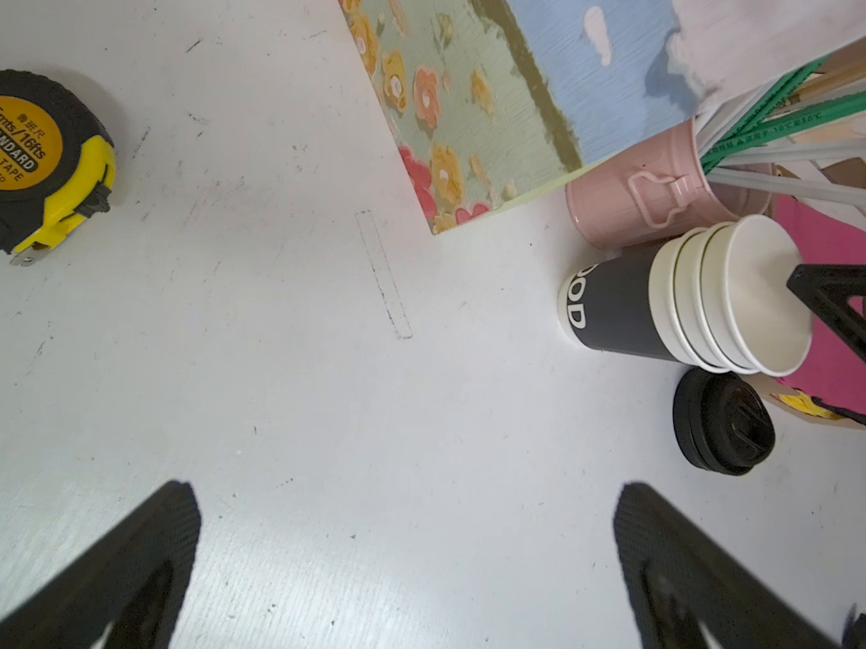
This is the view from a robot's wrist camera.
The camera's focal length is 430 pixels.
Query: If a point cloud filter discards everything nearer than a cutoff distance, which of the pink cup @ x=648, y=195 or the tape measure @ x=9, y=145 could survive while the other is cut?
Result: the pink cup
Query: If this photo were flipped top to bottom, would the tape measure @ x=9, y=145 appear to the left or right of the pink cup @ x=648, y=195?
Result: left
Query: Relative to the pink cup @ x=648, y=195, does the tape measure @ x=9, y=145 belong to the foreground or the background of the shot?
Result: the foreground
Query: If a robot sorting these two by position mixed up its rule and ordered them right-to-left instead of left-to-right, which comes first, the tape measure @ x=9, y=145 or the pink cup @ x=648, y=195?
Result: the pink cup
